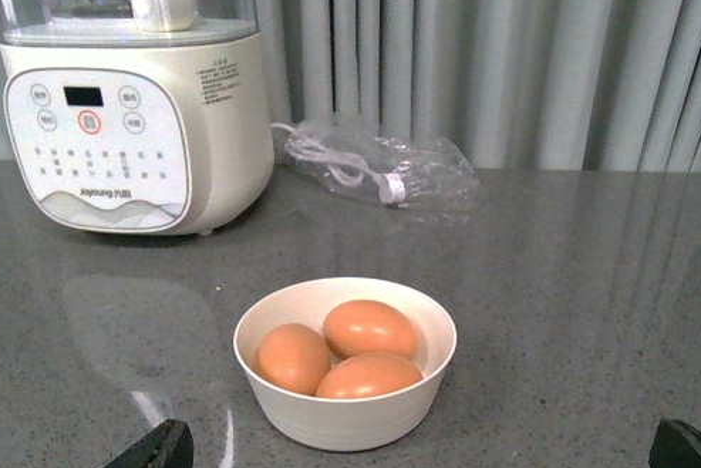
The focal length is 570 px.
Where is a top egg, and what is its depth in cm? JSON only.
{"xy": [361, 326], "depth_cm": 32.6}
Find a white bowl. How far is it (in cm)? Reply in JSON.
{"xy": [322, 423], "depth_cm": 27.2}
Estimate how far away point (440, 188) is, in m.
0.59
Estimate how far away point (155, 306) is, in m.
0.42
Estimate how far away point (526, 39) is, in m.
0.66
